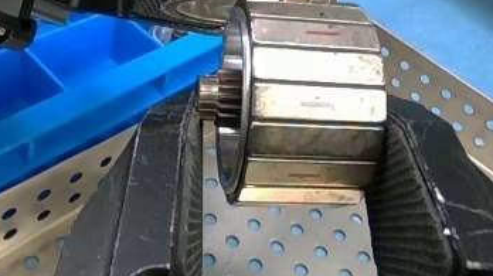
- the metal roller at pixel column 306, row 102 aperture needed: 3 centimeters
- the metal roller at pixel column 306, row 102 camera range: 8 centimeters
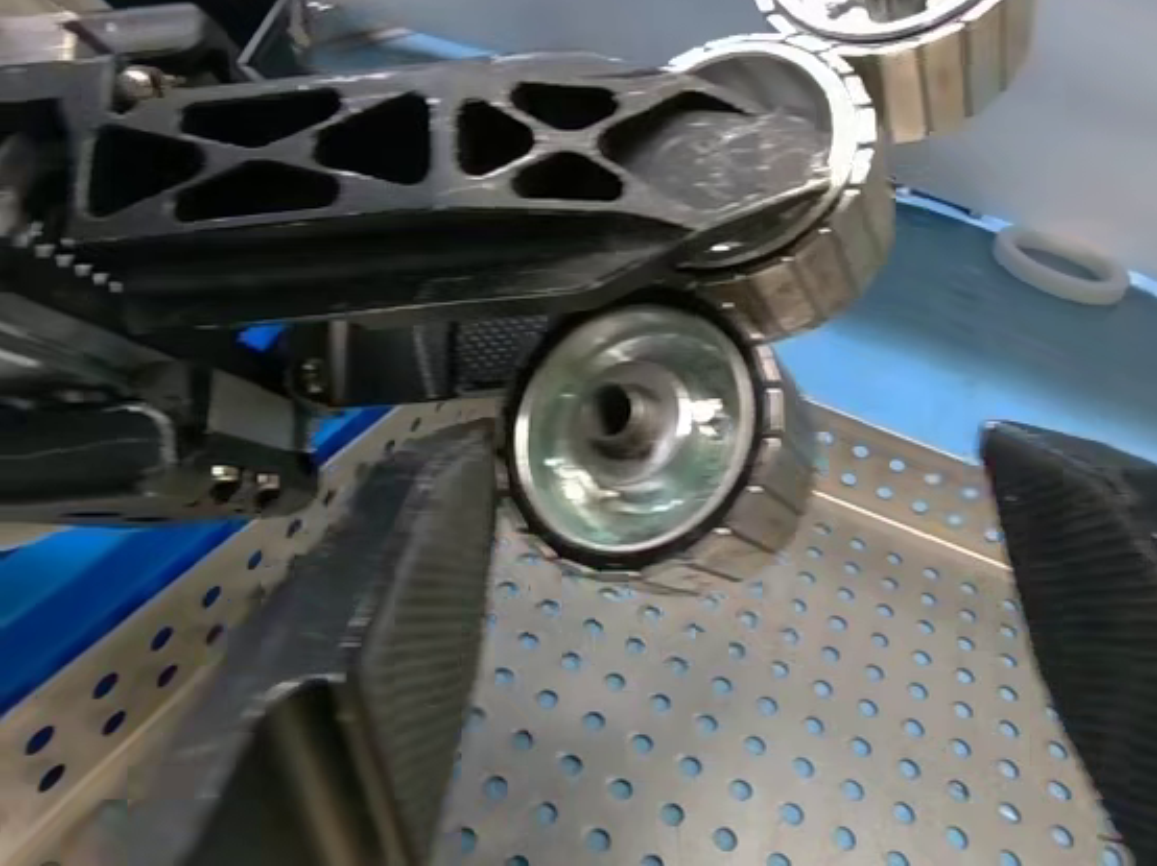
- the lowest roller at pixel column 644, row 433 aperture needed: 4 centimeters
- the lowest roller at pixel column 644, row 433 camera range: 10 centimeters
